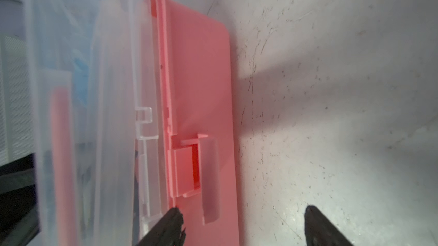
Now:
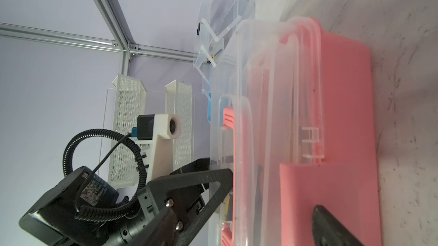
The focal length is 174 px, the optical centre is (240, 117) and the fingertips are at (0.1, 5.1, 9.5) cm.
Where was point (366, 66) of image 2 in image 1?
[225, 49]
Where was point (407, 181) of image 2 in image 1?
[257, 146]
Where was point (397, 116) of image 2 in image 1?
[253, 96]
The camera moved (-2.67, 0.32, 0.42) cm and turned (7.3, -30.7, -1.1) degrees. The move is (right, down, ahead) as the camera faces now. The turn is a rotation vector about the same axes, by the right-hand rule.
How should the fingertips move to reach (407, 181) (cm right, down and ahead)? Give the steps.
Match in image 1: (257, 146)
Lens distortion: small
With the camera's turn undone = (257, 146) rotated by (-7.3, 30.7, 1.1) degrees = (370, 181)
Disparity in x = 370 - 407 = -37 px
Pixels from centre = 370 - 240 = 130 px
Depth = (focal length × move right - pixels from centre × move ahead) / disparity = (174 × (-2.67) - 130 × 0.42) / (-37) = (-464.58 - 54.6) / (-37) = -519.18 / (-37) = 14.0 cm
Right of the camera ≈ 13.5 cm
Down from the camera ≈ 4.8 cm
From the fingertips = (right, down, depth) - fingertips = (13.5, 4.8, 14.0) - (0.1, 5.1, 9.5) = (13.4, -0.3, 4.5) cm
Between the fingers? no
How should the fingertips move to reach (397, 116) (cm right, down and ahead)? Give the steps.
Match in image 1: (253, 96)
Lens distortion: small
With the camera's turn undone = (253, 96) rotated by (-7.3, 30.7, 1.1) degrees = (362, 118)
Disparity in x = 362 - 397 = -35 px
Pixels from centre = 362 - 240 = 122 px
Depth = (focal length × move right - pixels from centre × move ahead) / disparity = (174 × (-2.67) - 122 × 0.42) / (-35) = (-464.58 - 51.24) / (-35) = -515.82 / (-35) = 14.7 cm
Right of the camera = (x - centre x) × depth / focal length = (397 - 240) × 14.7 / 174 = 13.3 cm
Down from the camera = (y - centre y) × depth / focal length = (116 - 117) × 14.7 / 174 = -0.1 cm
From the fingertips = (right, down, depth) - fingertips = (13.3, -0.1, 14.7) - (0.1, 5.1, 9.5) = (13.2, -5.2, 5.2) cm
Between the fingers? no
